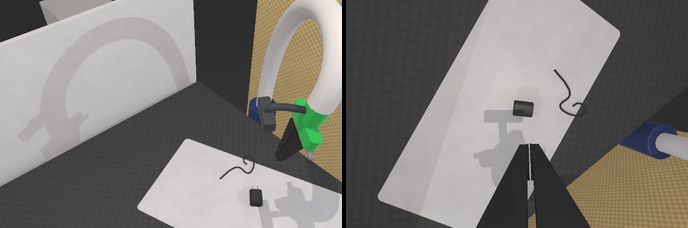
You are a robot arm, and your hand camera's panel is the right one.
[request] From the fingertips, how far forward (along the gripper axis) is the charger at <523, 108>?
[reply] 7 in.
